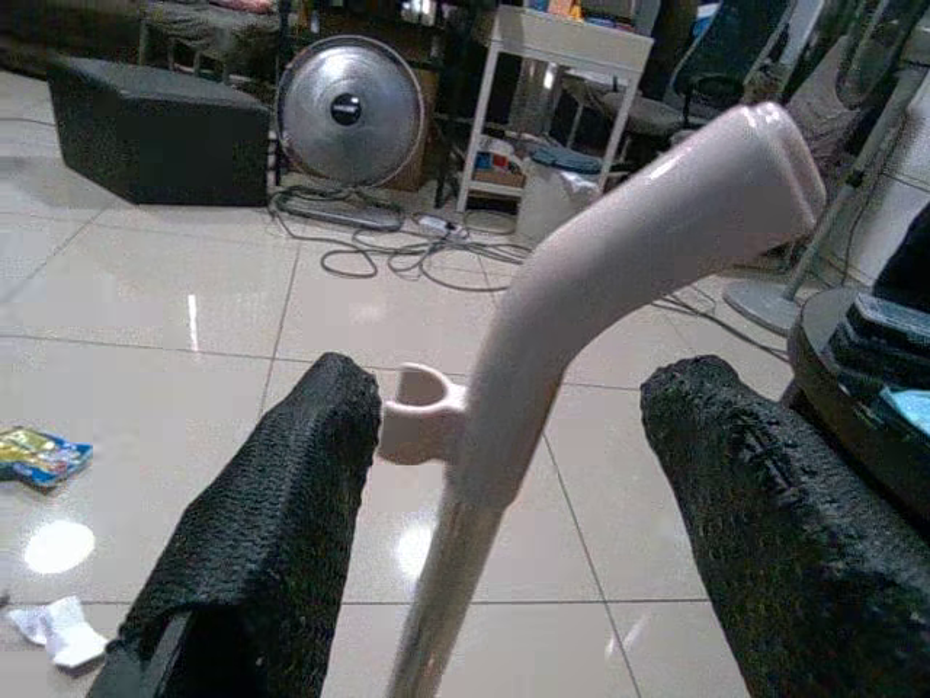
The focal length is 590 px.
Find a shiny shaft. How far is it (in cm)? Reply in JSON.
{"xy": [462, 538], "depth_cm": 14.2}
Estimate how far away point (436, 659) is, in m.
0.166
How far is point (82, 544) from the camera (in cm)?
78.4
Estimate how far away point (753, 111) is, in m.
0.089
